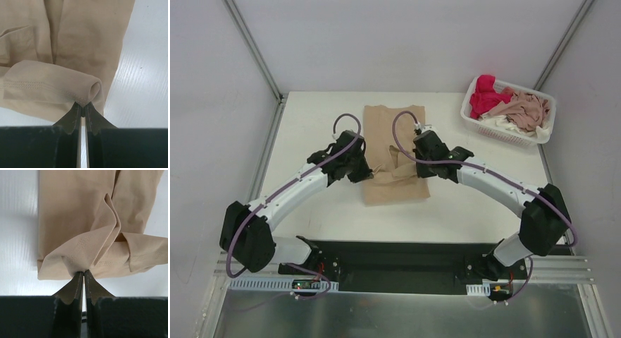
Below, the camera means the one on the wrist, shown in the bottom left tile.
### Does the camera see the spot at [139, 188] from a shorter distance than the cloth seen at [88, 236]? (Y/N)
N

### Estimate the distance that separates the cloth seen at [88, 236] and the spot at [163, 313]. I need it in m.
It comes to 0.11 m.

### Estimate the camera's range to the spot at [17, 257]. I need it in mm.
Roughly 228 mm from the viewpoint.

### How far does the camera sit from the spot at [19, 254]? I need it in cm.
Somewhere near 23 cm.

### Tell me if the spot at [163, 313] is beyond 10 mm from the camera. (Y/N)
Y

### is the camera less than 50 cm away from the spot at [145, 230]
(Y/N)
Y

